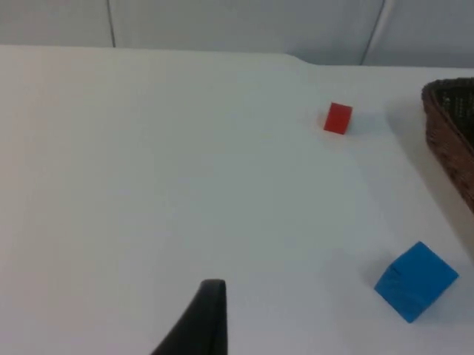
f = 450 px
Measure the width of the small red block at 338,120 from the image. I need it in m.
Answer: 0.028 metres
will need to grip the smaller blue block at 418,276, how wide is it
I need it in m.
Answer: 0.066 metres
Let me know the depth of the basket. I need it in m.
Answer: 0.598 metres
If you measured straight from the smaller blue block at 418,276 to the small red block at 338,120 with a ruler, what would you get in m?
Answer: 0.239 metres
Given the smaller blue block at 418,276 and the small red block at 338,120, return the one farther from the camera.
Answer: the small red block
